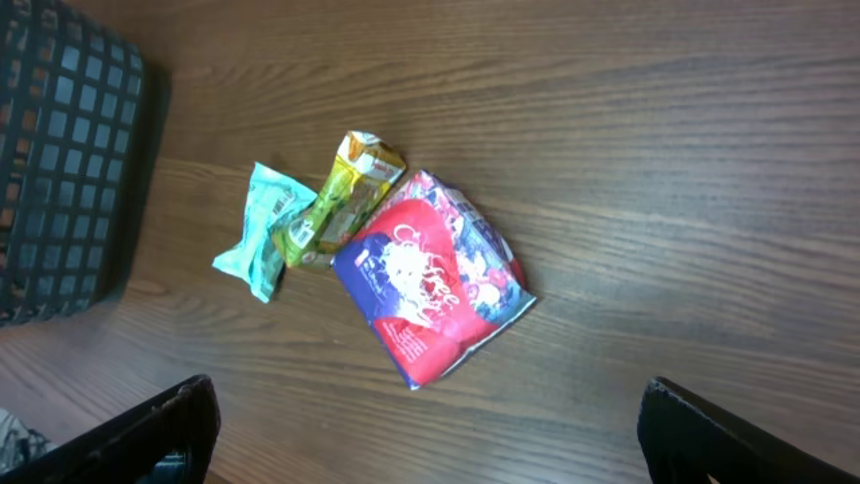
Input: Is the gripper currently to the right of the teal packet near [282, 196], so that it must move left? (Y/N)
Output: Y
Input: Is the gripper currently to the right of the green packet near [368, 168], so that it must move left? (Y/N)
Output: Y
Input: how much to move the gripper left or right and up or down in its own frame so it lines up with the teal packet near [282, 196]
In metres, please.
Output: left: 0.149 m and down: 0.073 m
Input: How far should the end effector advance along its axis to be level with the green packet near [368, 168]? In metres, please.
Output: around 0.294 m
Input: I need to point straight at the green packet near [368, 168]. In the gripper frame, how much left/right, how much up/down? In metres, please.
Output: left: 0.051 m and down: 0.029 m
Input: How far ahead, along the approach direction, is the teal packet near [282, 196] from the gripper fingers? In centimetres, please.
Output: around 35.0 cm
